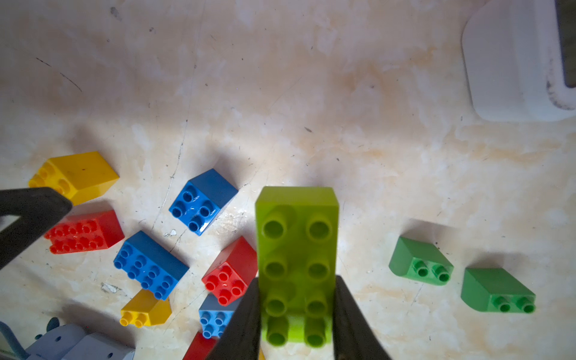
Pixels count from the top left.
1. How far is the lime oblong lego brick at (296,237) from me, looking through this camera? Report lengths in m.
Roughly 0.077 m
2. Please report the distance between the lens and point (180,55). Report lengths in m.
Roughly 0.167 m
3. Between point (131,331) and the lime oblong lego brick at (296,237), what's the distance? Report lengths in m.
Roughly 0.312 m
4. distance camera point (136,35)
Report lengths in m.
Roughly 0.167 m
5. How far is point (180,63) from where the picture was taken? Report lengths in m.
Roughly 0.169 m
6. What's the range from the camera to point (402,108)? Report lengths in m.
Roughly 0.159 m
